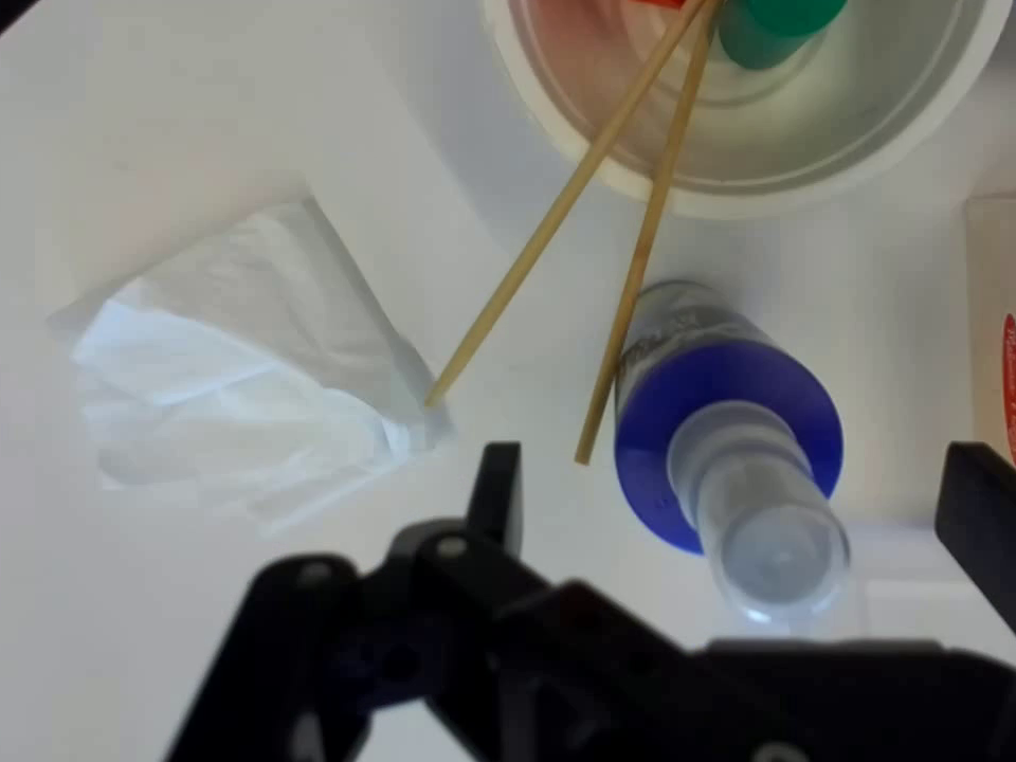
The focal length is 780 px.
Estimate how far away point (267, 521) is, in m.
0.327
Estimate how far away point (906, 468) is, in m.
0.314
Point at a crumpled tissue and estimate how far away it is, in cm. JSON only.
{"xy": [239, 349], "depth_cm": 28.6}
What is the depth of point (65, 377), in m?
0.317
